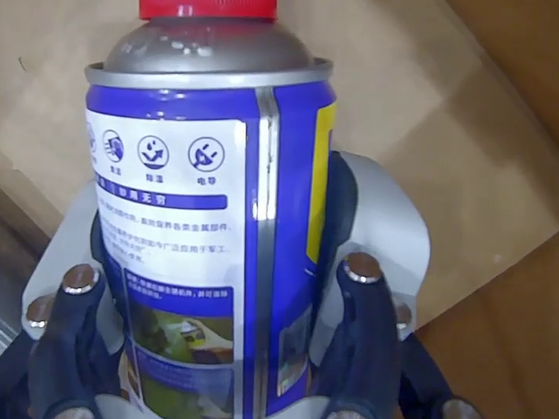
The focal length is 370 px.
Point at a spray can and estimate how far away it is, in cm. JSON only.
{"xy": [210, 109], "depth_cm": 6.5}
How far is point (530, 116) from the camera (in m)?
0.12
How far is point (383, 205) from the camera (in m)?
0.09
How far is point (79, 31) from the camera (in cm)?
12.1
